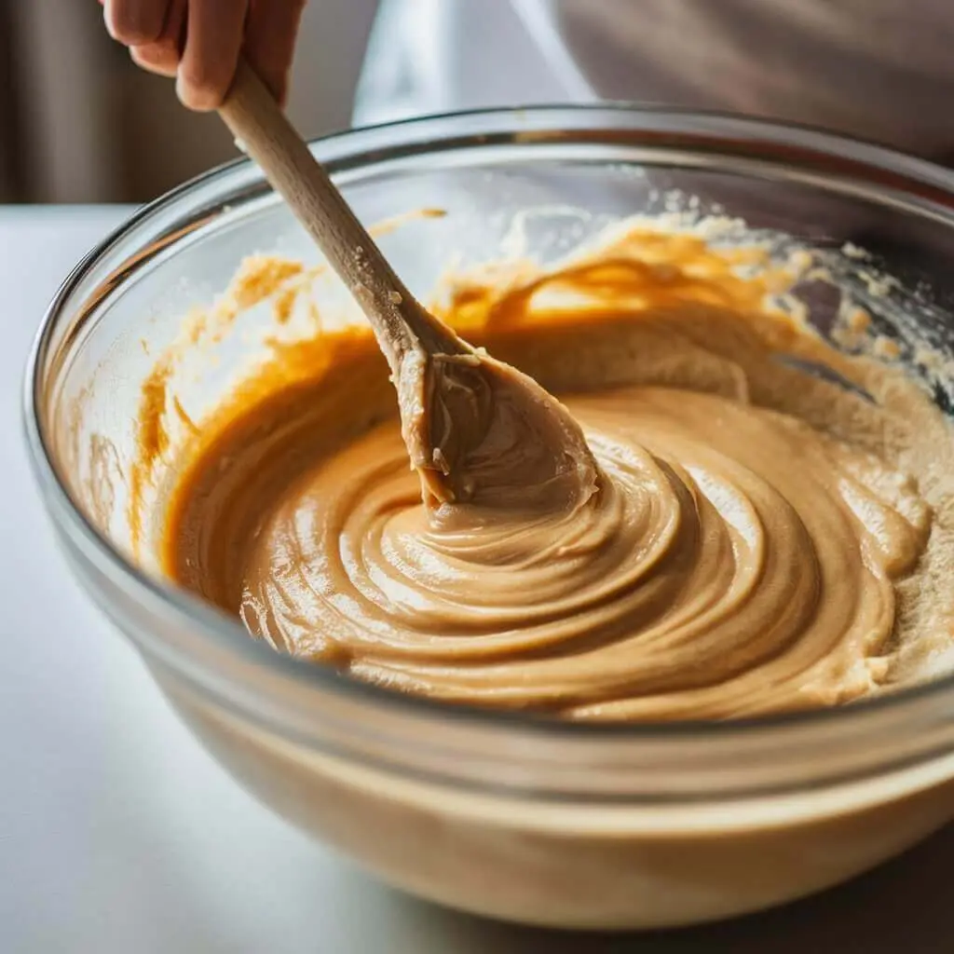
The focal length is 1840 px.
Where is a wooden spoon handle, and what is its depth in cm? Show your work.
Pixel: (330, 220)
Edge pixels: (233, 82), (430, 351)
Size in the image = √((430 − 233)² + (351 − 82)²) = 333 px
Real size ≈ 10.2 cm
Depth = focal length × real size / size in the image = 1840 × 10.2 / 333 = 56.4 cm
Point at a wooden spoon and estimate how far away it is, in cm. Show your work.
Pixel: (425, 355)
Edge pixels: (230, 91), (547, 504)
Size in the image = √((547 − 230)² + (504 − 91)²) = 521 px
Real size ≈ 16.1 cm
Depth = focal length × real size / size in the image = 1840 × 16.1 / 521 = 56.9 cm
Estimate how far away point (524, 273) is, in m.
0.673
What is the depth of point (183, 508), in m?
0.595
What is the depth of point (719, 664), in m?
0.522
